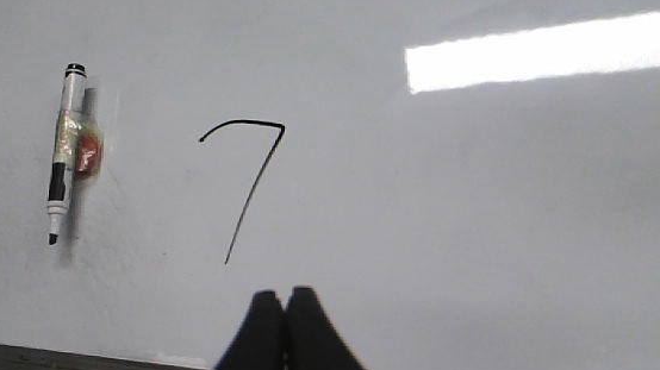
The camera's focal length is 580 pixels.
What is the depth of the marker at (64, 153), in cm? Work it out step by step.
Actual size ≈ 13.7 cm
Edges: (52, 244), (76, 64)
Apparent size = √((76 - 52)² + (244 - 64)²) = 182 px
Distance = focal length × actual size / apparent size = 580 × 13.7 / 182 = 43.7 cm
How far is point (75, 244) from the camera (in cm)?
42.1
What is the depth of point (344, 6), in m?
0.393
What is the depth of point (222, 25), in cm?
43.1
